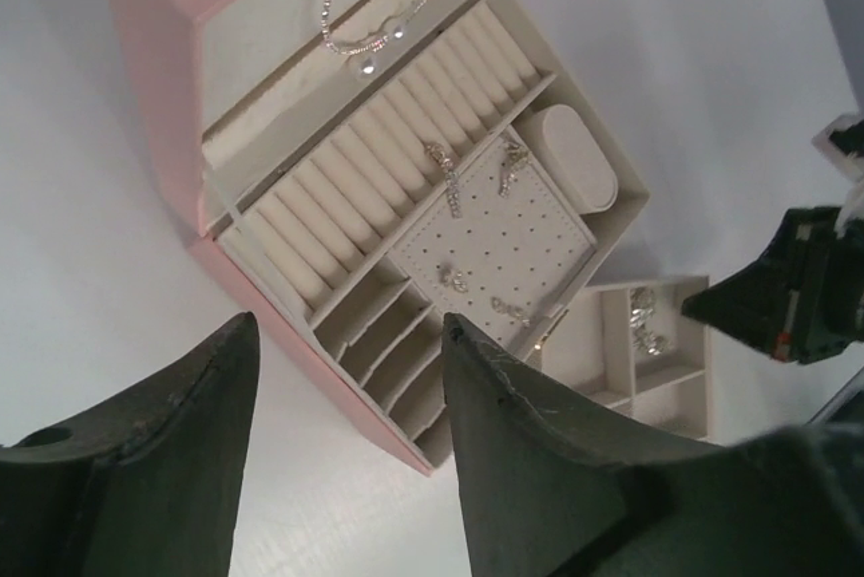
Is the claim 'the box at (x=302, y=178) is not on the right side of the photo' correct?
yes
Scanning this image right to left, as in Arabic, would you reach the box at (x=302, y=178) before or after the centre?
after
